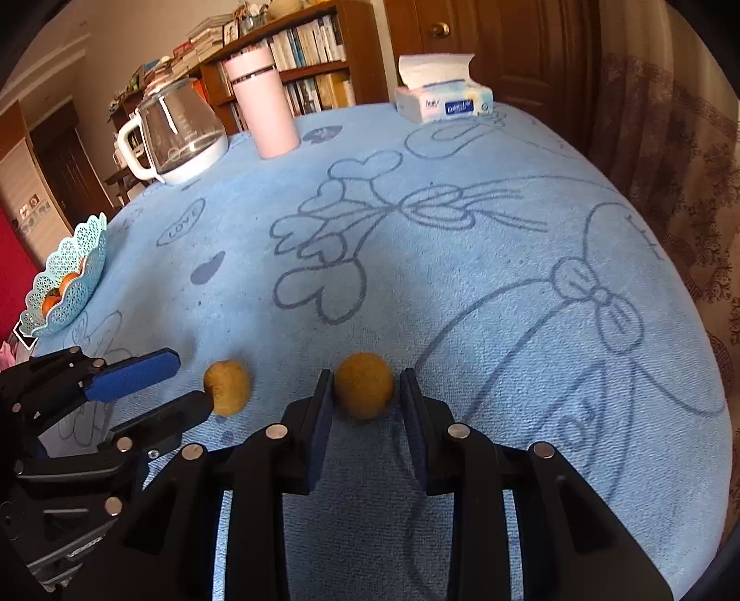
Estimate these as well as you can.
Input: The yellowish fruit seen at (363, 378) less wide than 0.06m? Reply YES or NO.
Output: YES
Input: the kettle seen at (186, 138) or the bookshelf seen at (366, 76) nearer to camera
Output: the kettle
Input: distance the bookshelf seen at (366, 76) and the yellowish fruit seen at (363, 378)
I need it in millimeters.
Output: 1116mm
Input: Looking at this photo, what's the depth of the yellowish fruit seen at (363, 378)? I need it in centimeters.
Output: 10.8cm
